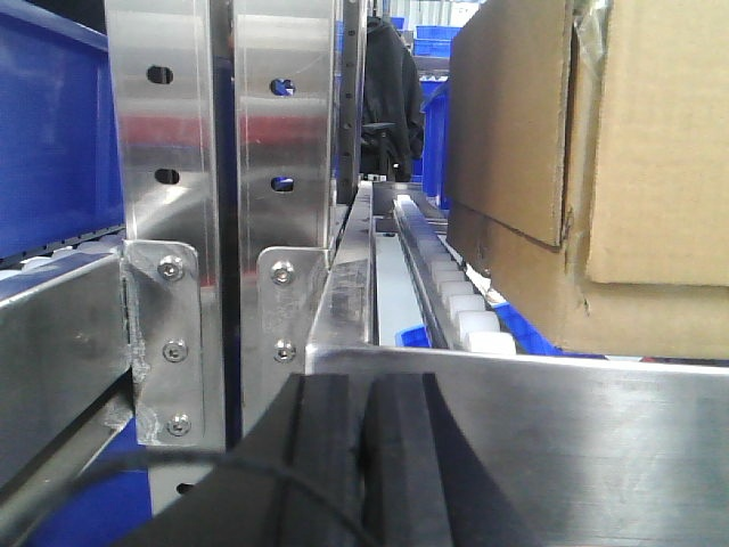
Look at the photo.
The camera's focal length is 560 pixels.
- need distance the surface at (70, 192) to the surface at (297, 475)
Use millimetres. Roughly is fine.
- approximately 465 millimetres
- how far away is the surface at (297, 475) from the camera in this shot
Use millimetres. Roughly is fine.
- approximately 76 millimetres
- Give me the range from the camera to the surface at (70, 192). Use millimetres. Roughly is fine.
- approximately 474 millimetres
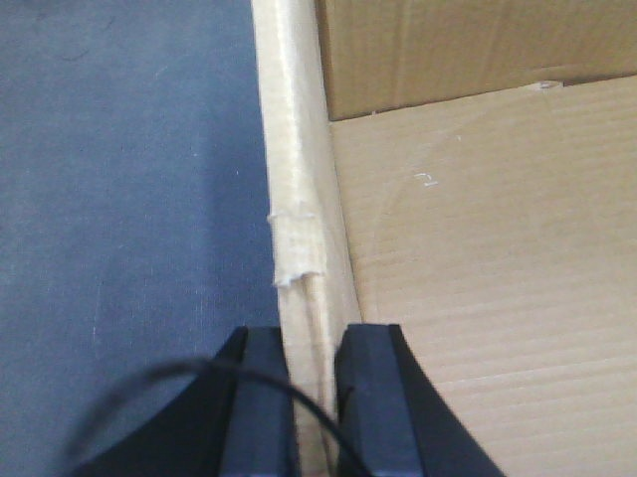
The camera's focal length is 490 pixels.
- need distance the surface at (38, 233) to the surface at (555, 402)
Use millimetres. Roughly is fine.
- approximately 459 millimetres
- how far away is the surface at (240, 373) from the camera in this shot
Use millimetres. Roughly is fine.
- approximately 88 millimetres
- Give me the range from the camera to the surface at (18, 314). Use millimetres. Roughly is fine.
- approximately 435 millimetres
